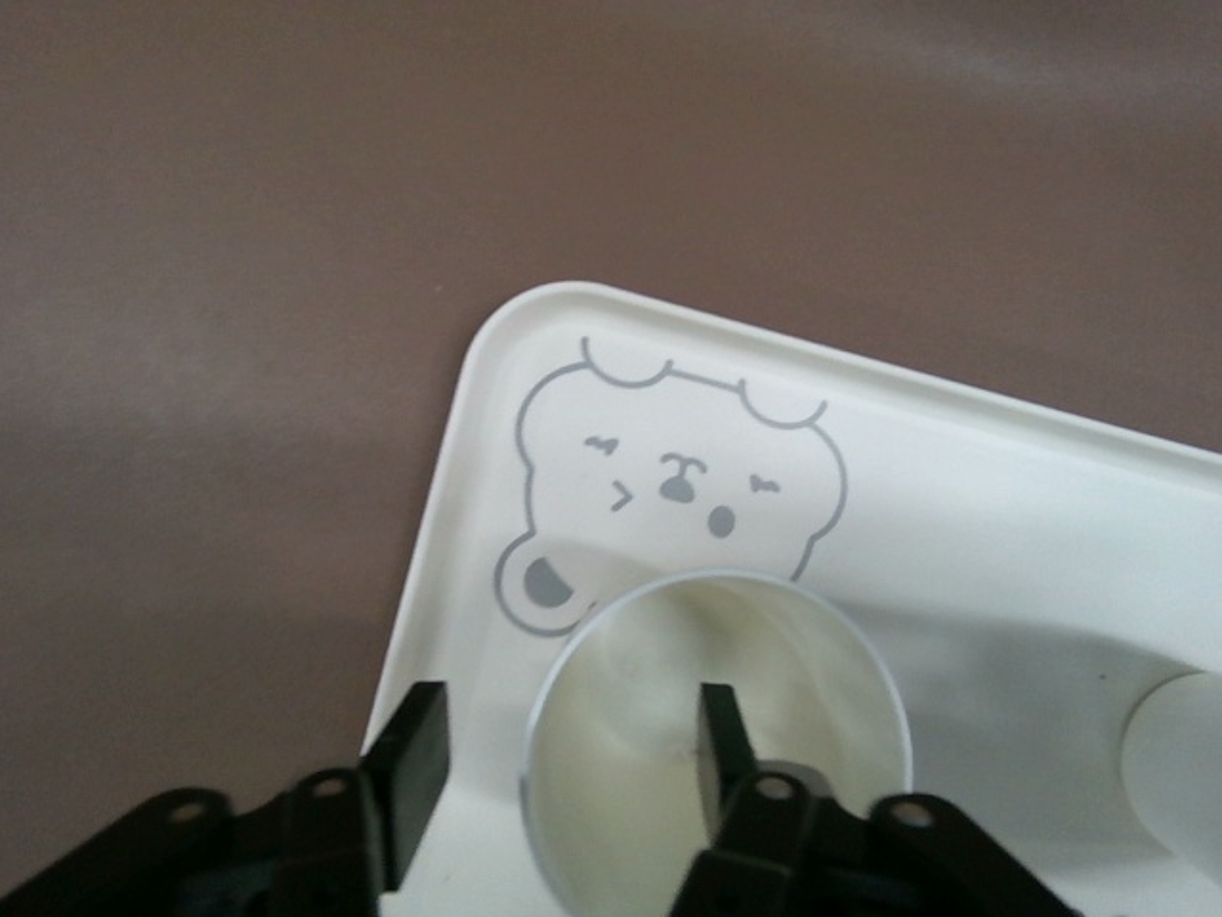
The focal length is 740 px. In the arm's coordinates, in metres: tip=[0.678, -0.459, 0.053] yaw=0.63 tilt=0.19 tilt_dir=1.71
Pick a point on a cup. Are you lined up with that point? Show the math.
Cup: at (613, 812)
Spot straight below the gripper: (568, 715)
Gap right in the picture ≈ 0.010 m
Gap up in the picture ≈ -0.021 m
Picture right, in the arm's axes = (cos(yaw), sin(yaw)) = (cos(0.63), sin(0.63)) = (0.808, 0.589)
Picture up, in the arm's axes = (-sin(yaw), cos(yaw)) = (-0.589, 0.808)
Move = gap right · picture right + gap up · picture up = 0.010 · (0.808, 0.589) + (-0.021) · (-0.589, 0.808) = (0.020, -0.011) m
New position = tip + move = (0.678, -0.459) + (0.020, -0.011) = (0.698, -0.470) m
Length of the move = √(0.020² + (-0.011)²) = 0.023 m
Lined up (within 0.02 m)? 0.023 ≥ 0.02, so no
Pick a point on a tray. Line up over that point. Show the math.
Tray: at (1024, 553)
Spot straight below the gripper: (568, 715)
Gap right in the picture ≈ 0.146 m
Gap up in the picture ≈ 0.037 m
Picture right, in the arm's axes = (cos(yaw), sin(yaw)) = (cos(0.63), sin(0.63)) = (0.808, 0.589)
Picture up, in the arm's axes = (-sin(yaw), cos(yaw)) = (-0.589, 0.808)
Move = gap right · picture right + gap up · picture up = 0.146 · (0.808, 0.589) + 0.037 · (-0.589, 0.808) = (0.096, 0.116) m
New position = tip + move = (0.678, -0.459) + (0.096, 0.116) = (0.774, -0.343) m
Length of the move = √(0.096² + 0.116²) = 0.151 m
Lined up before moving (within 0.02 m)? 0.151 ≥ 0.02, so no
